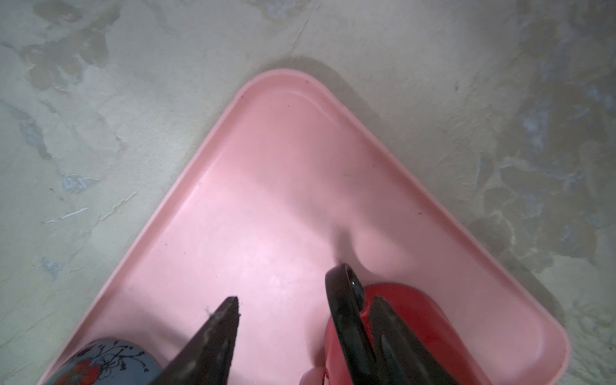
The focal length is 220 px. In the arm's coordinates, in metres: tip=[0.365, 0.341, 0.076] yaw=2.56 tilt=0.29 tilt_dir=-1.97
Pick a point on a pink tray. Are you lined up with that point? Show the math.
Pink tray: pixel (292, 195)
Where the gripper would land: (306, 253)
Error right in the picture ≈ -0.009 m
Error up in the picture ≈ 0.038 m
Picture right, in the arm's axes = (cos(yaw), sin(yaw)) = (cos(2.56), sin(2.56)) = (-0.836, 0.549)
Picture up, in the arm's axes = (-sin(yaw), cos(yaw)) = (-0.549, -0.836)
Move = error right × picture right + error up × picture up = -0.009 × (-0.836, 0.549) + 0.038 × (-0.549, -0.836) = (-0.013, -0.037) m
New position = tip + move = (0.365, 0.341) + (-0.013, -0.037) = (0.352, 0.304) m
Distance to move = √((-0.013)² + (-0.037)²) = 0.039 m
Lined up (within 0.02 m)? 0.039 ≥ 0.02, so no
